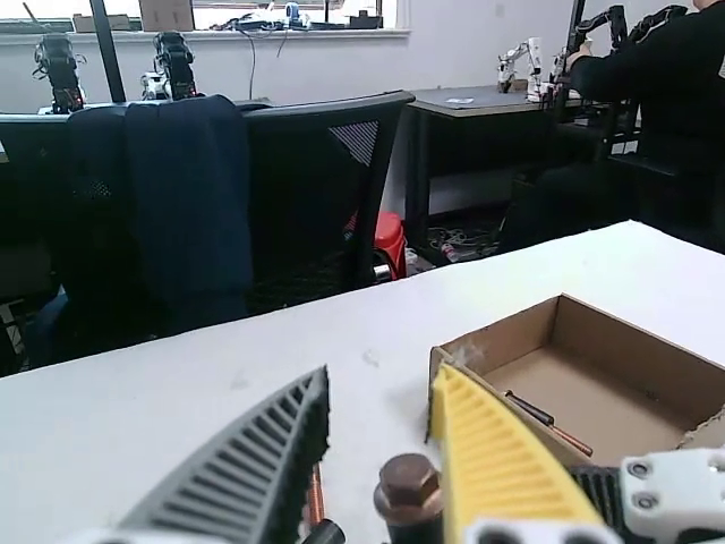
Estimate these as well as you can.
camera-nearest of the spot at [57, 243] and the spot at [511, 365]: the spot at [511, 365]
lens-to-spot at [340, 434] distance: 36.7 centimetres
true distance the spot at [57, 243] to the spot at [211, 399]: 32.5 centimetres
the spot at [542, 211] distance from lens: 201.2 centimetres
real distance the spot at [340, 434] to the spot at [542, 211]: 183.0 centimetres
